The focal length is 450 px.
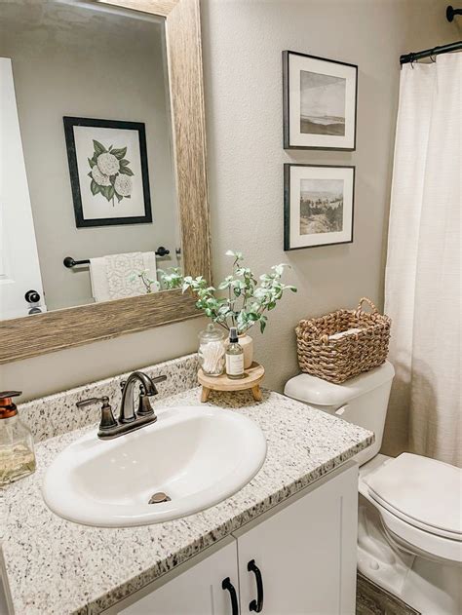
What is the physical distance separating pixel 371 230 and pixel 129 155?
110 cm

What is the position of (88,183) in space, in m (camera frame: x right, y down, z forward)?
(-0.36, -0.31, 1.13)

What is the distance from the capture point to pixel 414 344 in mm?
1884

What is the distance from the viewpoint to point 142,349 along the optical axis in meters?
1.30

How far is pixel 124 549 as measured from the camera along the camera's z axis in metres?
0.76

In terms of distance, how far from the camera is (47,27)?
3.39 feet

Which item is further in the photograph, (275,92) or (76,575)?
(275,92)

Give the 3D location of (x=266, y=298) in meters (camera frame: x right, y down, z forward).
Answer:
(0.10, -0.03, 1.31)

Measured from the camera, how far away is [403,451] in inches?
83.3

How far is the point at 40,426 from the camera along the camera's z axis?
111 centimetres

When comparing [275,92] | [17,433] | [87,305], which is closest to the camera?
[17,433]

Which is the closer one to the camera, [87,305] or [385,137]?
[87,305]

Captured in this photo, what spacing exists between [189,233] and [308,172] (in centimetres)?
53

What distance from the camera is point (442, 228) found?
175 cm

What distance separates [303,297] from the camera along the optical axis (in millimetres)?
1649

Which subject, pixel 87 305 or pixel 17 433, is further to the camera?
pixel 87 305

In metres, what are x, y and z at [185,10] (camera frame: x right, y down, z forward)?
(-0.12, -0.79, 1.20)

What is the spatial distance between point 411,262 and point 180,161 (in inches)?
43.0

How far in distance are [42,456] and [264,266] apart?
34.1 inches

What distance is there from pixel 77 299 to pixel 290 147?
0.85m

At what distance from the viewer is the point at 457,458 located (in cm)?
186

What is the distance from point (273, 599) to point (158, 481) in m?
0.36

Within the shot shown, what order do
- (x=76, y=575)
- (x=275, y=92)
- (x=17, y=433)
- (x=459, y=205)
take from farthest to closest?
(x=459, y=205), (x=275, y=92), (x=17, y=433), (x=76, y=575)
